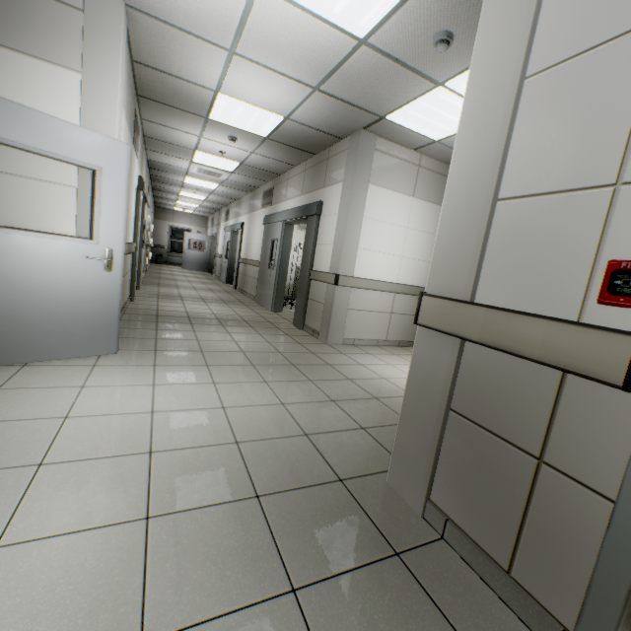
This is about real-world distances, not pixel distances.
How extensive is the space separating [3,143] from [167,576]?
3.07 meters

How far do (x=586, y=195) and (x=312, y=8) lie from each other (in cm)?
278

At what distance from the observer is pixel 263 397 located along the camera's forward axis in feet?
9.16

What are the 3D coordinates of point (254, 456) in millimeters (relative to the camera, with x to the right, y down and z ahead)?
(-373, 870, 1940)

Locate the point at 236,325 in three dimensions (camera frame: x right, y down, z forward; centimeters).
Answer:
(-138, 18, 548)

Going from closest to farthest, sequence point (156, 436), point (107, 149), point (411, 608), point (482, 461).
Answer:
point (411, 608)
point (482, 461)
point (156, 436)
point (107, 149)

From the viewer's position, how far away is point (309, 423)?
2.46 meters

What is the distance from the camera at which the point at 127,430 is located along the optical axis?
6.61ft

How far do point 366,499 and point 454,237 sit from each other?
1.46 metres

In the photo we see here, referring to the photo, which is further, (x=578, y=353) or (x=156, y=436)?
(x=156, y=436)

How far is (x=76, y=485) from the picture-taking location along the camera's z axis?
151 cm

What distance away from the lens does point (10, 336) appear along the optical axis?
2574 mm

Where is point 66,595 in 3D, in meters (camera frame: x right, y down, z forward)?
(-0.83, 0.93, 1.05)

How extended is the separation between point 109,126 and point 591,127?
3667mm

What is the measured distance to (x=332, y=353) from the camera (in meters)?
4.64

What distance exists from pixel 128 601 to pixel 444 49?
407 cm

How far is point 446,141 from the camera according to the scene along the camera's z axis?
182 inches

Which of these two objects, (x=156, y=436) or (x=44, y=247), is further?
(x=44, y=247)

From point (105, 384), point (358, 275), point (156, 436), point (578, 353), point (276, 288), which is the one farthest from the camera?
point (276, 288)

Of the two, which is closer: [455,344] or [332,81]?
[455,344]

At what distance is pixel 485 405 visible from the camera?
4.60ft

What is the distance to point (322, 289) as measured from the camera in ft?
17.8

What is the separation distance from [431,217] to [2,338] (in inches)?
229
